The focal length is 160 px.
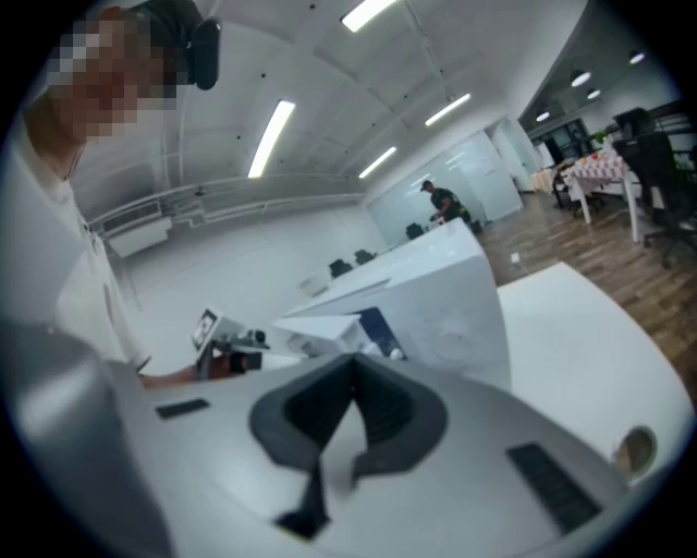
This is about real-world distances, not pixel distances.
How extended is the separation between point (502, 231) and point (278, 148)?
16.393 feet

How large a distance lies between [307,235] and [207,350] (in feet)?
12.932

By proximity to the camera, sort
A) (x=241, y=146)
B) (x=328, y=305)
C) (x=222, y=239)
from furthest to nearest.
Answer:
(x=222, y=239)
(x=241, y=146)
(x=328, y=305)

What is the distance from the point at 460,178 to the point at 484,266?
5115 mm

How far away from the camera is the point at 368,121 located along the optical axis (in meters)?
3.153

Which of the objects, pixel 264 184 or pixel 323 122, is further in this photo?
pixel 264 184

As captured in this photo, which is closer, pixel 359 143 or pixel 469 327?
pixel 469 327

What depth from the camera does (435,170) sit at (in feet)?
12.677

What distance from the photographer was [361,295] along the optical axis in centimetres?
22.7

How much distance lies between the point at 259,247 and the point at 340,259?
1.688 m

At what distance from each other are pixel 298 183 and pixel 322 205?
3.083 feet

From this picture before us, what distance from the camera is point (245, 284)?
2643 millimetres

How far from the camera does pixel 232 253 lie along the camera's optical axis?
8.701ft

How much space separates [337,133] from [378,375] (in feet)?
15.061

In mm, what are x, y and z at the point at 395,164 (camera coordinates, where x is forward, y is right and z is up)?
(4421, 1315, 3381)

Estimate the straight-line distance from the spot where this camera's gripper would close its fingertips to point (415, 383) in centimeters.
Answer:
5.7

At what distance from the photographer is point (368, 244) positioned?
5.145 metres

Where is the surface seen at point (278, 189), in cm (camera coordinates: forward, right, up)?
(336.0, -173.4, 196.0)

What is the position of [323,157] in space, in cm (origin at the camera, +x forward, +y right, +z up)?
(382.3, -78.1, 311.5)

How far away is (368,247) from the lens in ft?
16.700

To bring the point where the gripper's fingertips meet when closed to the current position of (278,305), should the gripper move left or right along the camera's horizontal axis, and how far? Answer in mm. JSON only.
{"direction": "left", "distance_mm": 1406}

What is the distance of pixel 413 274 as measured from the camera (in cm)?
15.6

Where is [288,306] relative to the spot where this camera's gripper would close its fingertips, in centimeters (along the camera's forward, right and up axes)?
(291.0, -125.3, -58.8)

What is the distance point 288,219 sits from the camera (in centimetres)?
364.4

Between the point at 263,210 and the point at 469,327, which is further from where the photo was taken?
the point at 263,210

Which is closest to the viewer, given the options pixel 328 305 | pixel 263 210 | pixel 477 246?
pixel 477 246

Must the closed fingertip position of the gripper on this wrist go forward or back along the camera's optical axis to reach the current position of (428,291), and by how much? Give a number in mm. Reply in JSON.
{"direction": "forward", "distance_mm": 34}
